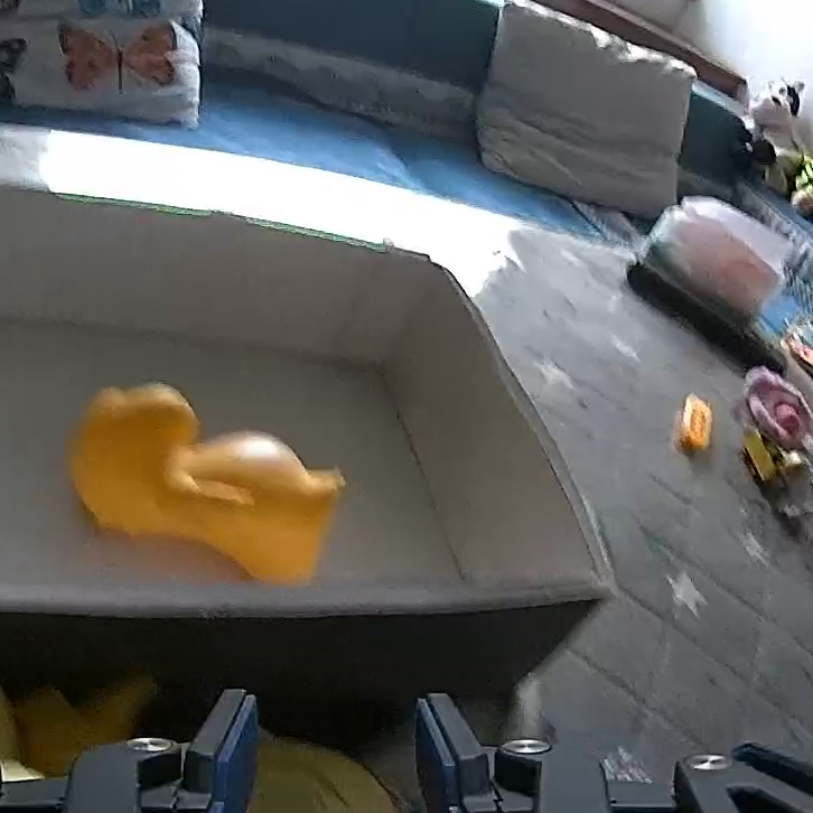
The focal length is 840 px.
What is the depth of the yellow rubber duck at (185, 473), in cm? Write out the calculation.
Actual span ≈ 9.1 cm
Edge pixels: (74, 435), (328, 523)
Span in pixels = sqrt((328 - 74)^2 + (523 - 435)^2) = 269 px
Depth = focal length * actual span / span in pixels = 840 * 9.1 / 269 = 28.4 cm
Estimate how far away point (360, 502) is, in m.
0.347
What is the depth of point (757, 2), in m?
2.208
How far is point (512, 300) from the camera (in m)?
0.545
